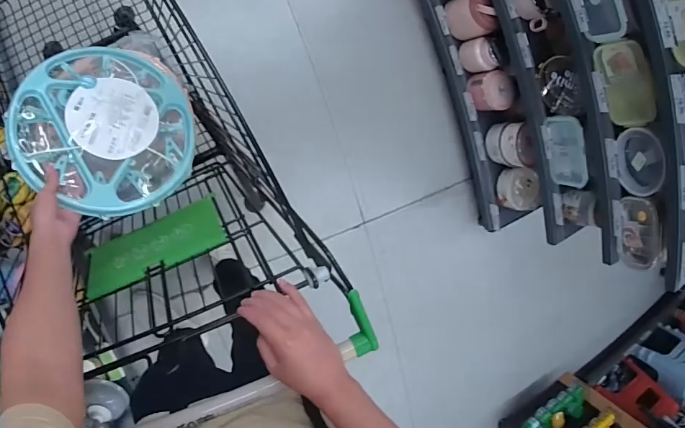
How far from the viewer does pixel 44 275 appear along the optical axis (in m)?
0.439

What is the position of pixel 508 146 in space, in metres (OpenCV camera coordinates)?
(0.573, -0.224, 1.423)

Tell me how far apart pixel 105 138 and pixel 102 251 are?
22.7 centimetres

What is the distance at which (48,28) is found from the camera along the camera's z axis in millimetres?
743

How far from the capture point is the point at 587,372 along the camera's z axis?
229.1 centimetres

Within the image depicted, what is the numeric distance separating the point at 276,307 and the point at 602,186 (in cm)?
97.7

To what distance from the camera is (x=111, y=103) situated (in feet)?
2.230

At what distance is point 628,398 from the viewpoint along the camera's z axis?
1.881m

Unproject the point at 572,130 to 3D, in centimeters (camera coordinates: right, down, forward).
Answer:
(67.9, -23.0, 113.9)

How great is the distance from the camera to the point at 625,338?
239.5 centimetres

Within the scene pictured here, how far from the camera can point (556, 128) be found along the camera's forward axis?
119.7 centimetres

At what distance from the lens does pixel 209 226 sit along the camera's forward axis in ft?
2.391

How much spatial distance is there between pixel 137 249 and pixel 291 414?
39.9 centimetres

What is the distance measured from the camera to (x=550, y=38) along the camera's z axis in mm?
1257

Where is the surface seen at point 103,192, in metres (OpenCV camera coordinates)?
(-0.384, -0.037, 0.640)
